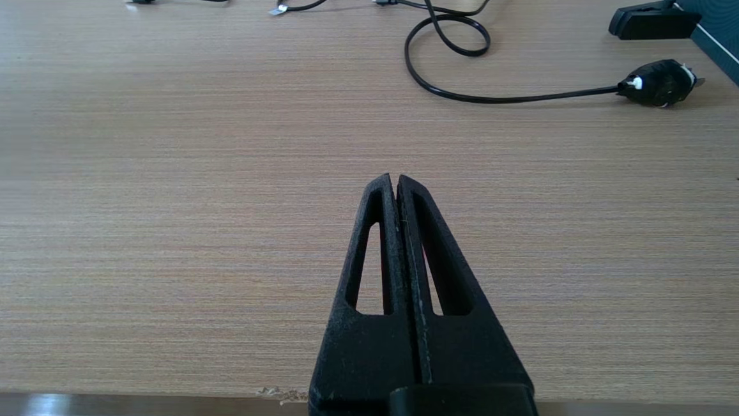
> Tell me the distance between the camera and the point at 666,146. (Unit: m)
0.283 m
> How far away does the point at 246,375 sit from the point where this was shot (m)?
0.190 m
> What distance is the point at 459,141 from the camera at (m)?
0.289 m
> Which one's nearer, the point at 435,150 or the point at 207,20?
The point at 435,150
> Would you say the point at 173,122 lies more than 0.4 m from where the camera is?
No
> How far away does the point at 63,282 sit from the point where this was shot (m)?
0.222 m
